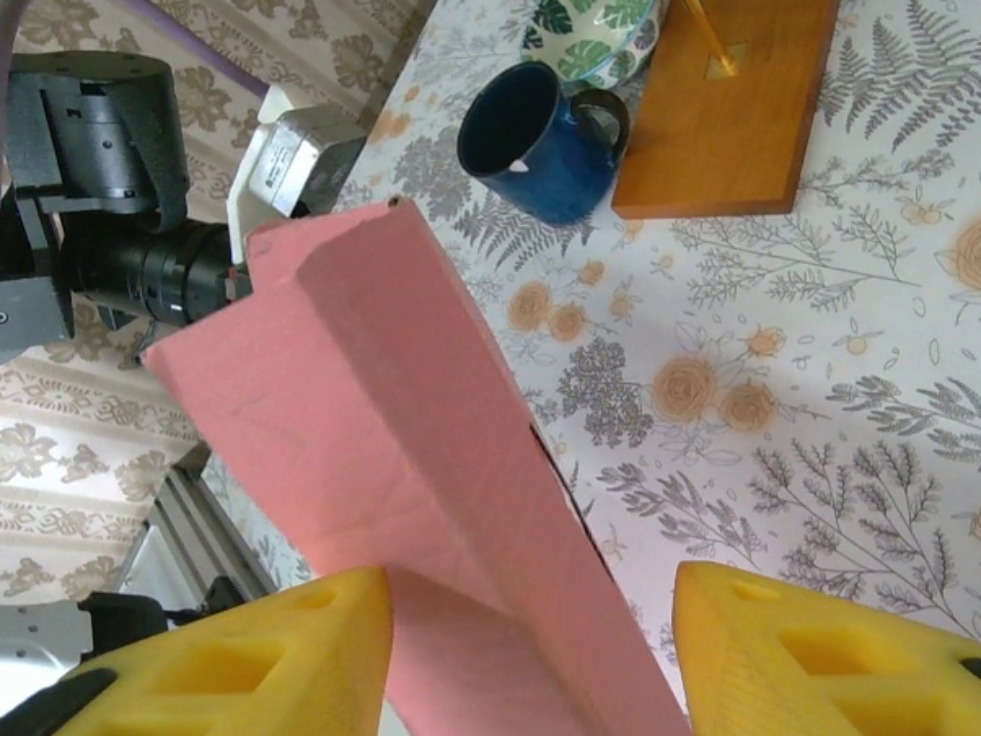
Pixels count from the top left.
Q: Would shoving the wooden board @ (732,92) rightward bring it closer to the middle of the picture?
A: no
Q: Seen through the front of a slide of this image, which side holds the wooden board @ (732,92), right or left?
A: right
